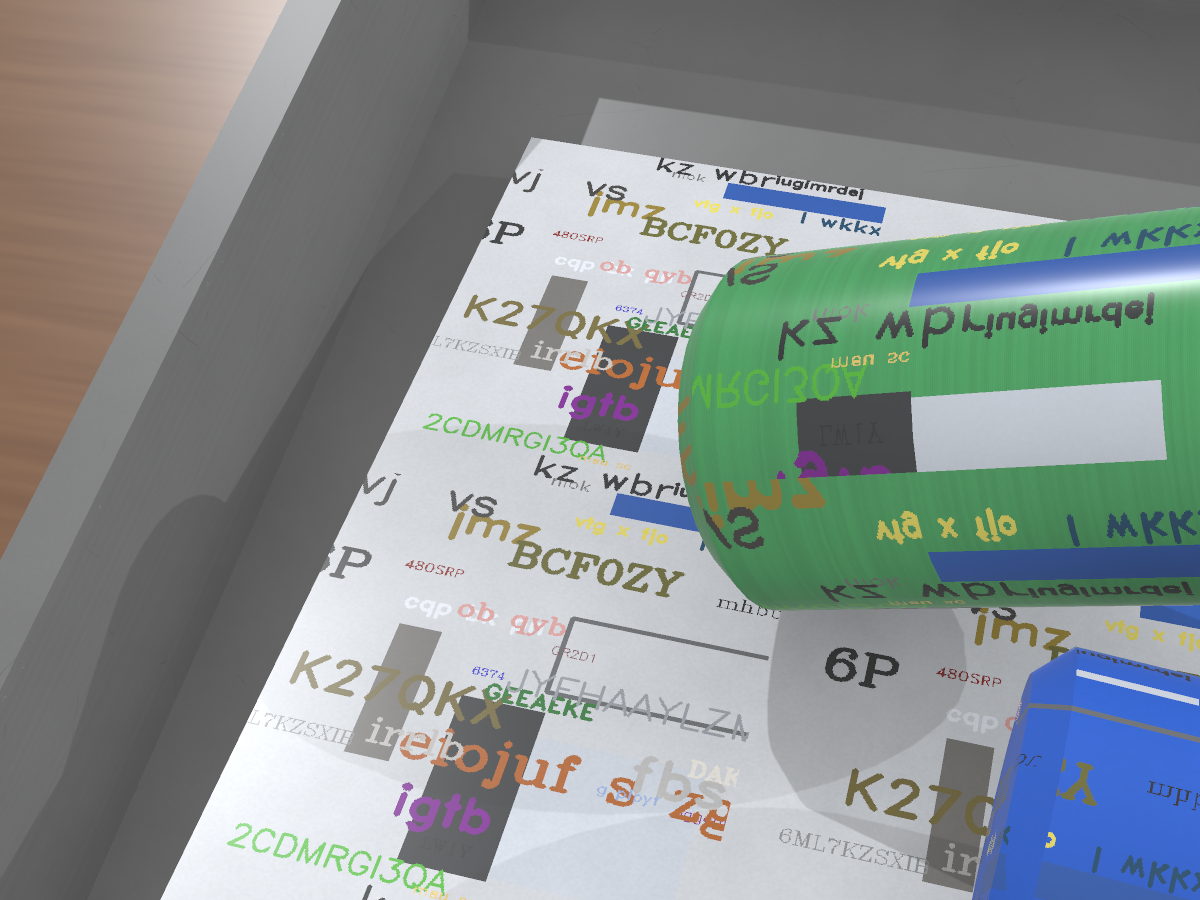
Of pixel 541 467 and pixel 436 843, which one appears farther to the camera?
pixel 541 467

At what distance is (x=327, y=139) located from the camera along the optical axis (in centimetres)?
46.8

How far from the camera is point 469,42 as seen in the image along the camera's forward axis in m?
0.548

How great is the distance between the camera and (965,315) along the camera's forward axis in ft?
1.089

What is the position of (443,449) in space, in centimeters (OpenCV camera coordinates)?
(-3.6, 0.0, 42.9)

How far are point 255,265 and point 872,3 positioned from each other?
0.665 feet

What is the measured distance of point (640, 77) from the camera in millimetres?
532

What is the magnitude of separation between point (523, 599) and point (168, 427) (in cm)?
9.0

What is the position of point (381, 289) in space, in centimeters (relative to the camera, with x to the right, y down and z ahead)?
(-5.9, -4.3, 50.4)

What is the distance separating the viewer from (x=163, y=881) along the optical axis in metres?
0.423

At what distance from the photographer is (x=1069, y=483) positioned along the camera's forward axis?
0.321m

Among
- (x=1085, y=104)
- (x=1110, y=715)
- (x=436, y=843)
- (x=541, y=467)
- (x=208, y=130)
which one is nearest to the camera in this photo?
(x=1110, y=715)

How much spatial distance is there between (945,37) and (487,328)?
6.54 inches

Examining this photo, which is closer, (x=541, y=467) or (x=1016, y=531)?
(x=1016, y=531)

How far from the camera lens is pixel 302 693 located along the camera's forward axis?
0.382 meters

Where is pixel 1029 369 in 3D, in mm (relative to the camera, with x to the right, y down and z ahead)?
(74, -14, 322)

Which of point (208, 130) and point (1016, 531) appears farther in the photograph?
point (208, 130)

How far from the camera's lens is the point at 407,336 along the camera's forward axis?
494 mm

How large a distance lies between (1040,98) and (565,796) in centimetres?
25.3

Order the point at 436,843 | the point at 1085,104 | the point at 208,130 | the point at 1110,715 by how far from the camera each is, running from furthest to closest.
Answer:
1. the point at 208,130
2. the point at 1085,104
3. the point at 436,843
4. the point at 1110,715

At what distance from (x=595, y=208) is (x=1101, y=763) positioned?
0.803 ft

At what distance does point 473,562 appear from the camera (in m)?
0.406

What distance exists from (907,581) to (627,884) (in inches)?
3.03
